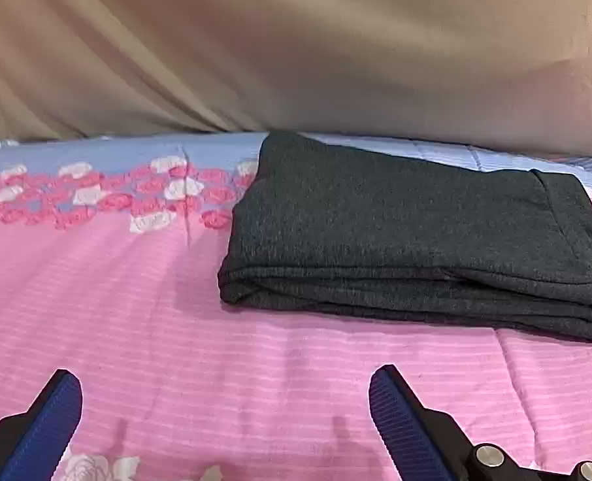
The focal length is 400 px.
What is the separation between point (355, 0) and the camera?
29.9cm

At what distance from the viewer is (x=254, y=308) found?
21.5cm

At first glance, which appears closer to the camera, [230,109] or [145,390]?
[145,390]

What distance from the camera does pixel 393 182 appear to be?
0.920 feet

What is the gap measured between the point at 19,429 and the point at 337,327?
0.161 m

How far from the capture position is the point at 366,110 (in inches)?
15.52

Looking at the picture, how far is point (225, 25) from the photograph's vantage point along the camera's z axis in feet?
1.084

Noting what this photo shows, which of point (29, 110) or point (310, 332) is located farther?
point (29, 110)

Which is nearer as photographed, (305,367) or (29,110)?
(305,367)

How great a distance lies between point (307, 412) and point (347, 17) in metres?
0.306

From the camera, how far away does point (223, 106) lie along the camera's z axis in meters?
0.415

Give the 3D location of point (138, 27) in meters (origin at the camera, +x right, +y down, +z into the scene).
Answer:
(-0.146, -0.214, 0.340)

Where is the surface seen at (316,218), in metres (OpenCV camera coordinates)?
(0.011, -0.012, 0.220)

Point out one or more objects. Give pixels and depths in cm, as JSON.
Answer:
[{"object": "pink floral bedspread", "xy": [29, 312], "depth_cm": 19.6}, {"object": "dark grey pants", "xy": [428, 240], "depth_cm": 21.0}]

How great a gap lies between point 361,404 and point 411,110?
1.026 feet

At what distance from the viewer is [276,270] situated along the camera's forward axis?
0.641ft

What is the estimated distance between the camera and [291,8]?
30.8 centimetres

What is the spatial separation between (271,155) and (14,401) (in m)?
0.237
